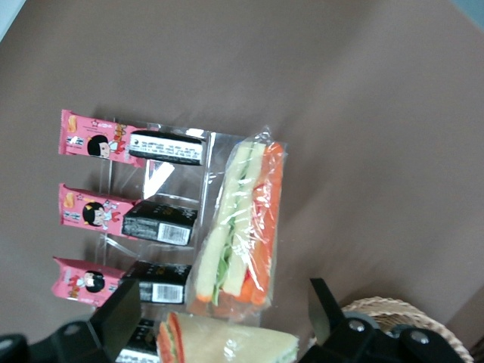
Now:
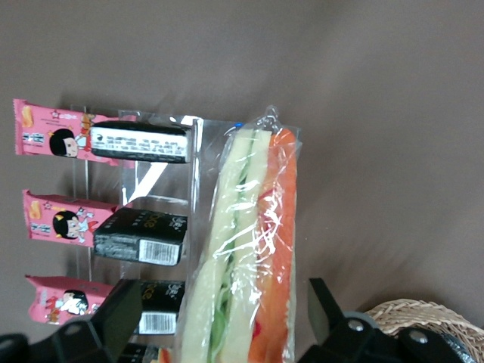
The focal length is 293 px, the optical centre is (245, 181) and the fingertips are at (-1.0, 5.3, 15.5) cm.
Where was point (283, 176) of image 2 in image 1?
[272, 175]
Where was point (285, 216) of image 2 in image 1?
[272, 203]
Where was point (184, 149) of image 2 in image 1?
[199, 154]
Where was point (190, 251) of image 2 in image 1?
[198, 235]
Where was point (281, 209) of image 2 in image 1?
[269, 197]
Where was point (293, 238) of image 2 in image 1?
[276, 219]
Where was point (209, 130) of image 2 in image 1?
[219, 141]
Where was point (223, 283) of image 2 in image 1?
[226, 243]
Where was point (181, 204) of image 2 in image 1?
[189, 202]
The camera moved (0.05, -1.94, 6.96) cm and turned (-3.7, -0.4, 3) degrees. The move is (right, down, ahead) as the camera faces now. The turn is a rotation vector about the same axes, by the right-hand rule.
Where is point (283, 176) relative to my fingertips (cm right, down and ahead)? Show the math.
Same point in image 1: (272, 175)
Lens distortion: small, but the parallax is too slight for a reliable depth
Depth by eye ~ 18.2 cm
Right of the camera = (x - centre x) * depth / focal length = (283 - 245) * 18.2 / 293 = 2.4 cm
Down from the camera = (y - centre y) * depth / focal length = (176 - 181) * 18.2 / 293 = -0.3 cm
Offset = (right, down, depth) - fingertips = (2.4, -0.3, 18.2) - (-1.0, 5.3, 15.5) = (3.4, -5.6, 2.7) cm
If I closed now, would that point be between the fingertips? no
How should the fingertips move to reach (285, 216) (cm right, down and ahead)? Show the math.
Same point in image 1: (272, 203)
Lens distortion: small
Without the rotation = (272, 203) rotated by (3.7, 0.4, -3) degrees = (275, 183)
Shift in y = 183 - 216 = -33 px
Pixels from centre = 183 - 181 = 2 px
Depth = (focal length * move down - pixels from centre * move ahead) / shift = (293 * (-1.94) - 2 * 6.96) / (-33) = (-568.42 - 13.92) / (-33) = -582.34 / (-33) = 17.6 cm
Right of the camera = (x - centre x) * depth / focal length = (285 - 245) * 17.6 / 293 = 2.4 cm
Down from the camera = (y - centre y) * depth / focal length = (216 - 181) * 17.6 / 293 = 2.1 cm
Offset = (right, down, depth) - fingertips = (2.4, 2.1, 17.6) - (-1.0, 5.3, 15.5) = (3.4, -3.2, 2.1) cm
If I closed now, would that point be between the fingertips? no
